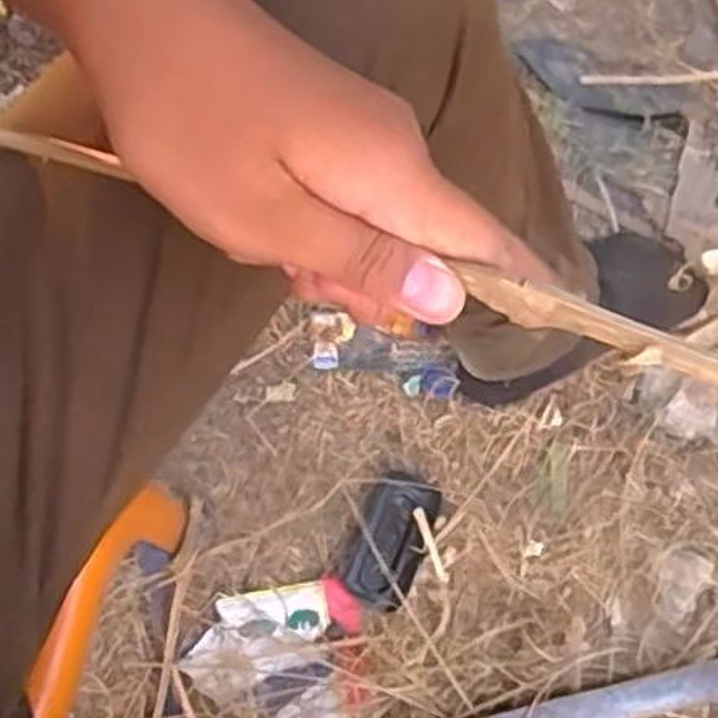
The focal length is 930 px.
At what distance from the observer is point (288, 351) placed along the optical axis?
2.599 ft

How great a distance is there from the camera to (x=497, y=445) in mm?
794

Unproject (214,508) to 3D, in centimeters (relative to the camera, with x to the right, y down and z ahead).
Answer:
(-11.8, 12.2, 74.7)

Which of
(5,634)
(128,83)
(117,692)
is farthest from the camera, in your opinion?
(117,692)

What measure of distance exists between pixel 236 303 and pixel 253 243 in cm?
14.3

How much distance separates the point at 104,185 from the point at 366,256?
155 mm

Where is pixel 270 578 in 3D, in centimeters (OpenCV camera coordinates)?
(-7.0, 17.5, 72.8)

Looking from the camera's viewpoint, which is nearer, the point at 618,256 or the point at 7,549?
the point at 7,549

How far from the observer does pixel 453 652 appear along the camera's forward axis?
714mm

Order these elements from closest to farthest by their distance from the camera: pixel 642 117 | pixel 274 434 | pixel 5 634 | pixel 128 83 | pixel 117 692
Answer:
1. pixel 128 83
2. pixel 5 634
3. pixel 117 692
4. pixel 274 434
5. pixel 642 117

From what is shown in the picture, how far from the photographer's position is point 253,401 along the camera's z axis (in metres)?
0.779

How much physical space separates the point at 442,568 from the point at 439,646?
0.060 m

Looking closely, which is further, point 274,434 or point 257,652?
point 274,434

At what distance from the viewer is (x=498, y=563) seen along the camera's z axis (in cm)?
74.9

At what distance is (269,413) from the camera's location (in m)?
0.779

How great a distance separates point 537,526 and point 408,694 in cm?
17.8

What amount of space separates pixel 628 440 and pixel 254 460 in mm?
315

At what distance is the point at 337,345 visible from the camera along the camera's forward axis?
79.7 centimetres

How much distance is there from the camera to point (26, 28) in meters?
0.911

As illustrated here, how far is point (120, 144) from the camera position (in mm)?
262

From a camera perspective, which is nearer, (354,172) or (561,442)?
(354,172)

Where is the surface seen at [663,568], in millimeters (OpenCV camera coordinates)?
(244, 169, 751)

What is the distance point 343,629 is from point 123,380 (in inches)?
14.81
